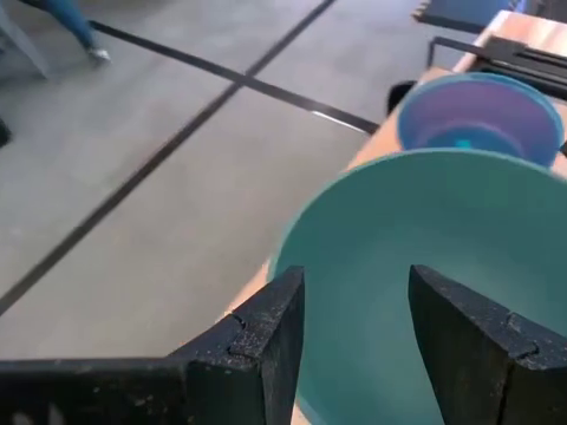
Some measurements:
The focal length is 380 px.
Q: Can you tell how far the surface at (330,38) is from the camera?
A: 213.7 centimeters
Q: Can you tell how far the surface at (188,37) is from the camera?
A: 242.2 centimeters
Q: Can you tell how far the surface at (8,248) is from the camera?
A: 172.8 centimeters
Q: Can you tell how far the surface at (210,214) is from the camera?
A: 158.9 centimeters
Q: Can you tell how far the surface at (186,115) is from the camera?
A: 199.5 centimeters
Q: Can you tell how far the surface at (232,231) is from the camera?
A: 151.2 centimeters
